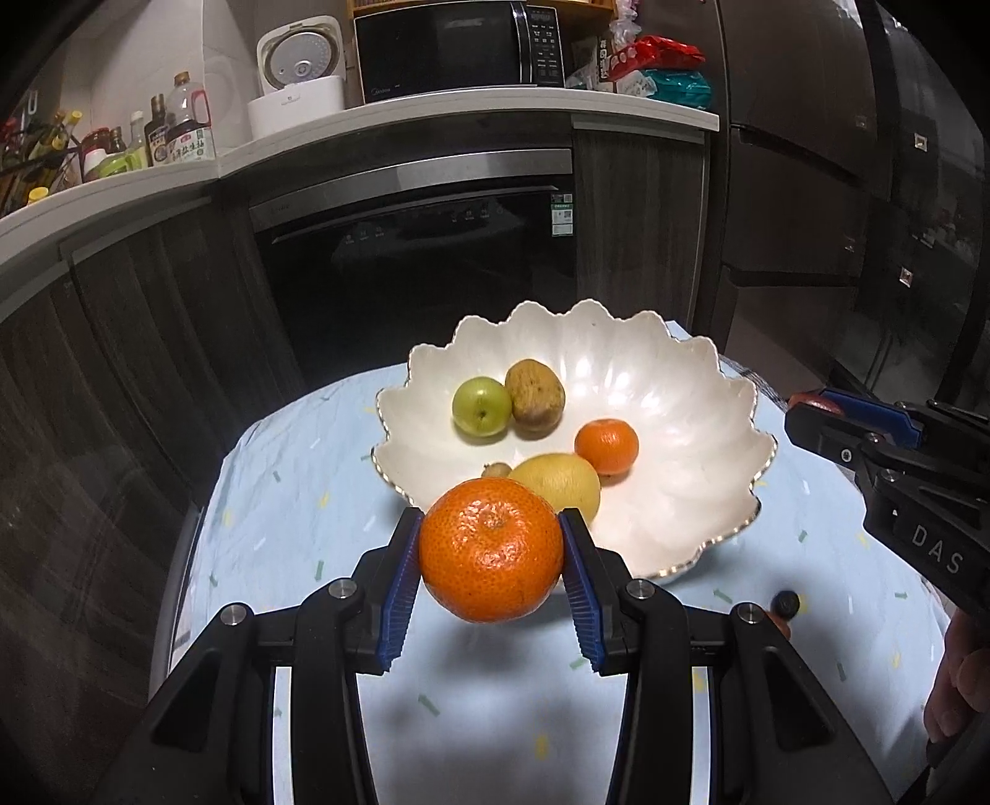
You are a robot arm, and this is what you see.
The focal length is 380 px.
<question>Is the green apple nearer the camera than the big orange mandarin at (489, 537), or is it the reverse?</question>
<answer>big orange mandarin</answer>
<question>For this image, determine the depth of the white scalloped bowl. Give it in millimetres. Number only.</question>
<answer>248</answer>
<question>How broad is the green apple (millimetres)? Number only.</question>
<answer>48</answer>
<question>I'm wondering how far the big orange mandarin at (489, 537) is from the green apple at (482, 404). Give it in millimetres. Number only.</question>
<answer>204</answer>
